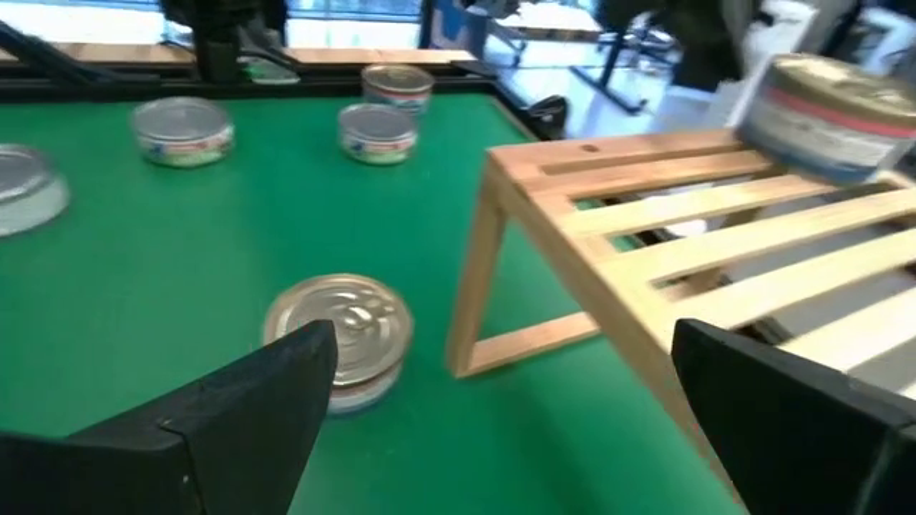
**How far forward until the jaws are level with the gold-lidded tin at (x=827, y=120) (centimetres)?**
15.5 cm

**On which side, left or right, of the fingers is the gold-lidded tin at (x=827, y=120)?**
Right

**Relative to the hand, does the tuna tin at (x=348, y=299) fall on the left or right?**
Left

**how far till the fingertips are even with the tuna tin at (x=348, y=299)
Give it in centimetres.**
17.8 cm

**Before grasping, in my camera's picture, do I need to go up or down to point straight at the gold-lidded tin at (x=827, y=120)?**
Up

